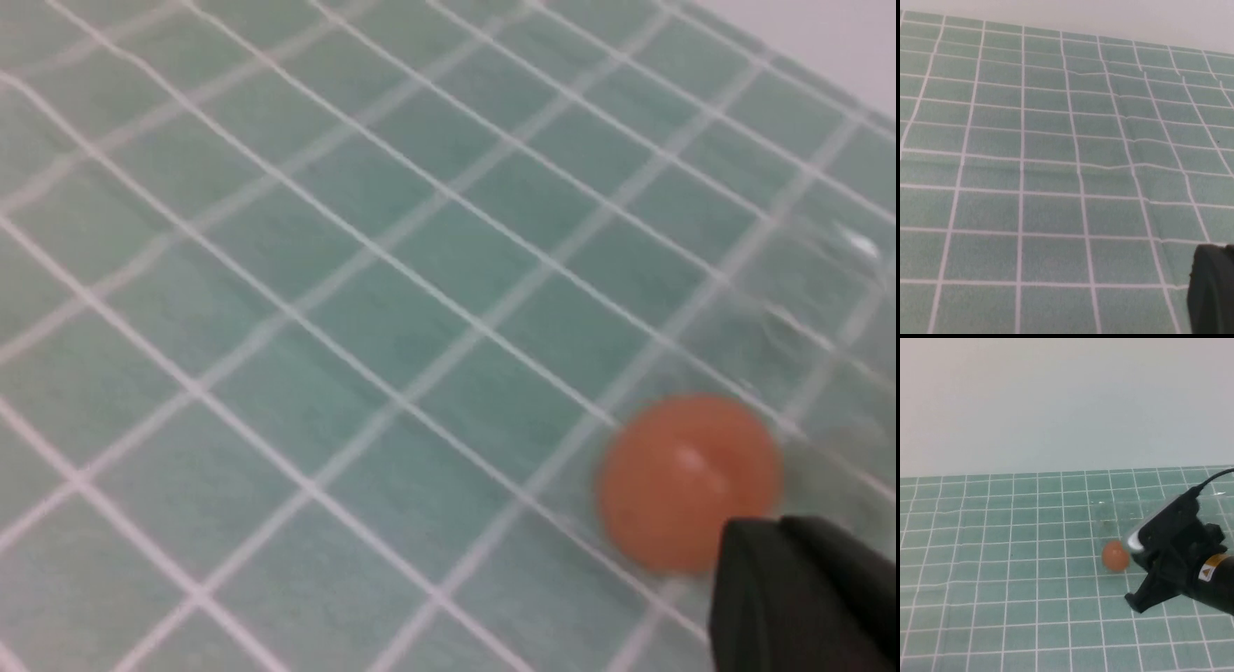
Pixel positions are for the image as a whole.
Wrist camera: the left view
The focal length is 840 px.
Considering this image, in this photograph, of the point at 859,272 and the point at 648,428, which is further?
the point at 859,272

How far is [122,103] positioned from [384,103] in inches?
3.76

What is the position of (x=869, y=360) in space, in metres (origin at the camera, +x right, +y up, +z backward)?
(0.150, -0.005, -0.294)

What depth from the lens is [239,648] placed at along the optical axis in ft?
0.704

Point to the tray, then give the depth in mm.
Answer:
(841, 282), 313 mm

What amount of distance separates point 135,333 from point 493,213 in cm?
13.0

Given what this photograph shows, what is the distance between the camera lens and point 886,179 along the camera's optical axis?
347 millimetres

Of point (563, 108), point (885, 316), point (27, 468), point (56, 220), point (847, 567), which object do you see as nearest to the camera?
point (847, 567)

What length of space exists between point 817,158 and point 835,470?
0.471 feet

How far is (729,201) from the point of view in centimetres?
32.7

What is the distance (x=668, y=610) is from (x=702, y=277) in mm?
123

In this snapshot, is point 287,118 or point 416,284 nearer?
point 416,284

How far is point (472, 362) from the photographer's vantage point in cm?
27.1

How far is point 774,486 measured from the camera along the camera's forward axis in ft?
0.780

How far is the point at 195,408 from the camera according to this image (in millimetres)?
248

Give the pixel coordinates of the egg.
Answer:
(689, 479)

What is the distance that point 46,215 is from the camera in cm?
27.6

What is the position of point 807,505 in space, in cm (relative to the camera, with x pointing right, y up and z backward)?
(11.3, -4.9, -26.0)

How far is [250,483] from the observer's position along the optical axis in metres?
0.239
